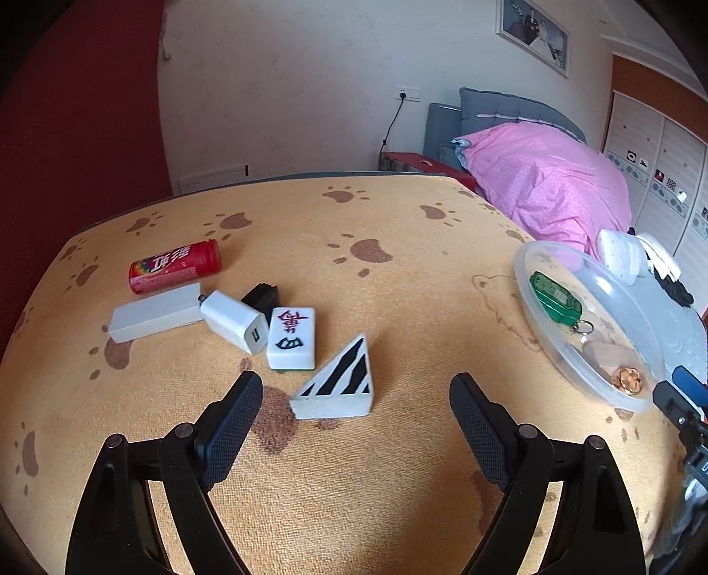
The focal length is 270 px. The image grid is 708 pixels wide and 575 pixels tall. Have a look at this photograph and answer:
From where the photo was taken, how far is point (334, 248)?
0.265 metres

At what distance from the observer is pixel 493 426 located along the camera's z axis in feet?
0.239

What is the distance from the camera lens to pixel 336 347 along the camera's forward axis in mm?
183

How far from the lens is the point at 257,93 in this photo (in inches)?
40.63

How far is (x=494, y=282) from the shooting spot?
0.250 meters

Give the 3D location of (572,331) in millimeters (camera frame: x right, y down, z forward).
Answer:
(218, 30, 207)

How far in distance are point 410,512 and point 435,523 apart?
0.016 metres

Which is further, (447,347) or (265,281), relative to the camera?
(265,281)

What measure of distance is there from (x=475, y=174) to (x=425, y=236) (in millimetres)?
1251

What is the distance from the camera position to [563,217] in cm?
82.7

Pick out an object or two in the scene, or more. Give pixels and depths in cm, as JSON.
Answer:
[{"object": "white USB charger", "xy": [235, 321], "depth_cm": 15.5}, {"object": "long white block", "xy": [155, 312], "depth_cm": 17.0}, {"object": "paw-print desk", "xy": [398, 487], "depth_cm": 11.9}, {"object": "red candy tube", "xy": [175, 266], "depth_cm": 19.8}, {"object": "mahjong tile", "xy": [292, 339], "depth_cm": 16.2}, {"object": "zebra-striped triangular block", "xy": [337, 385], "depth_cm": 13.2}]

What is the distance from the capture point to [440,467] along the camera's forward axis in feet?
0.415

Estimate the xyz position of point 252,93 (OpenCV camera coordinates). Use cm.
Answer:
(-52.3, -105.6, 102.3)

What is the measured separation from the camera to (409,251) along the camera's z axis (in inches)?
10.74

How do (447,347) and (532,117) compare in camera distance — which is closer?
(447,347)

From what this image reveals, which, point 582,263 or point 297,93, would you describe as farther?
point 297,93

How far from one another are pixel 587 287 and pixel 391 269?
0.277 meters

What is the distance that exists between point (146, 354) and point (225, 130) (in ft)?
4.677
